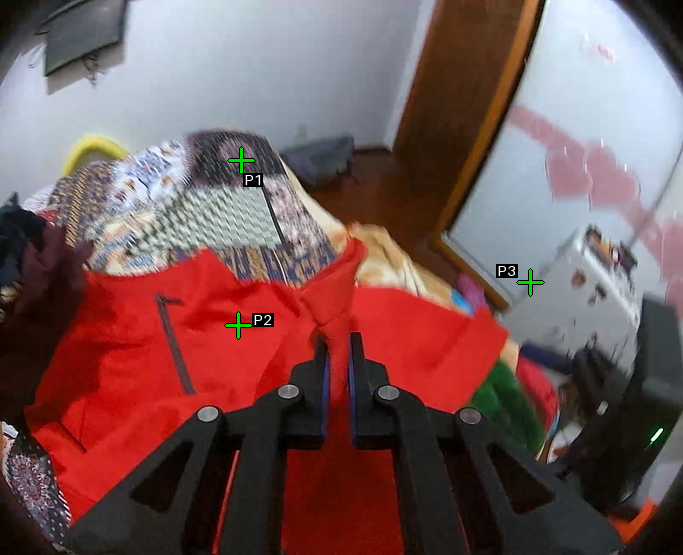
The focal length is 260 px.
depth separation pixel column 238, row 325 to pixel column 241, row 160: 24.8 cm
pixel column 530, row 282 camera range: 102.8 cm
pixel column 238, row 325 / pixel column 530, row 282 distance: 126.8 cm
